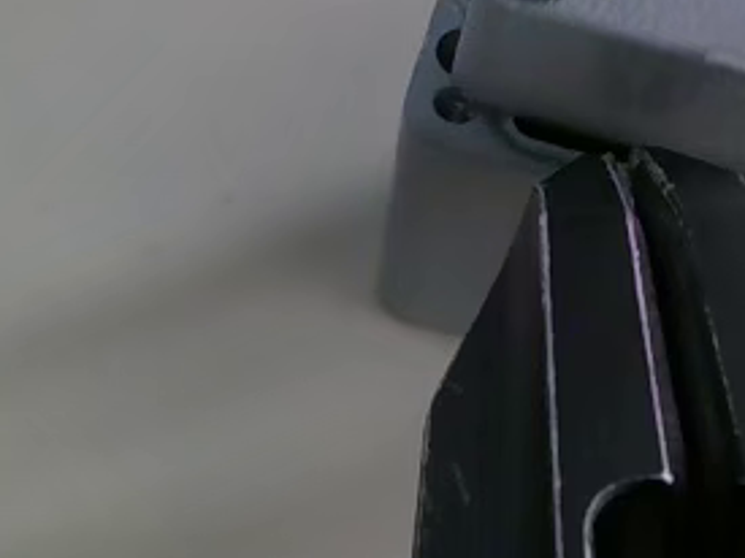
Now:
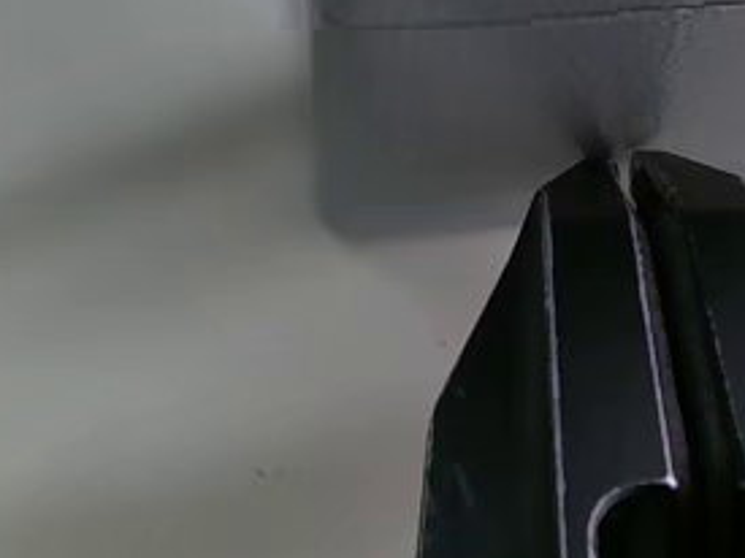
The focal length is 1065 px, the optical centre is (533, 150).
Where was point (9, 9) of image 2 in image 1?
[180, 246]
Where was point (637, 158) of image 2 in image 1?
on the gripper
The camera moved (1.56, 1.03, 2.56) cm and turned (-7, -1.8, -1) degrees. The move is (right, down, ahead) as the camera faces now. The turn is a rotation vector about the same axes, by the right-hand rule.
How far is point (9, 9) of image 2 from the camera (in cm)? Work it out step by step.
Match in image 1: (180, 246)
Lens distortion: small
With the camera's turn undone = (180, 246) rotated by (7, 1.8, 1) degrees = (217, 110)
Disparity in x = 217 − 9 = 208 px
Pixels from centre = 217 − 533 = -316 px
Depth = (focal length × move right − pixels from centre × move ahead) ÷ disparity = (1065 × 1.56 − (-316) × 2.56) ÷ 208 = (1661.4 − (-808.96)) ÷ 208 = 2470.36 ÷ 208 = 11.9 cm
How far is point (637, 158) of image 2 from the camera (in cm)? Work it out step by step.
Match in image 1: it moves with the camera, so can't triangulate
Estimated depth ≈ 9.6 cm
